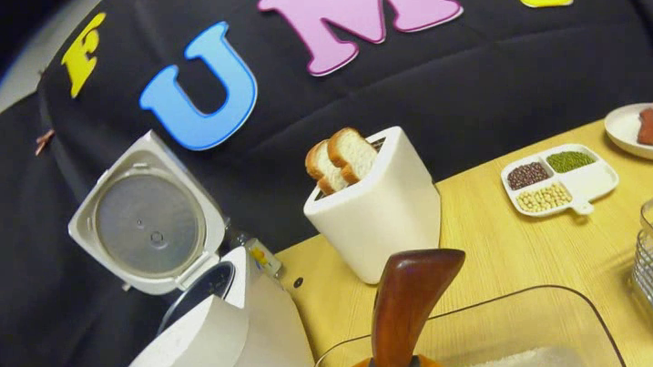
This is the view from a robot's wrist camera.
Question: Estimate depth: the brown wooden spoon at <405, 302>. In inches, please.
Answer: About 3.4 inches.

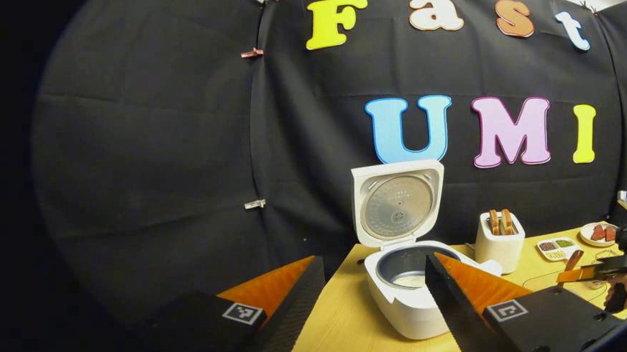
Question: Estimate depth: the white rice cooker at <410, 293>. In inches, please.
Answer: About 13.0 inches.

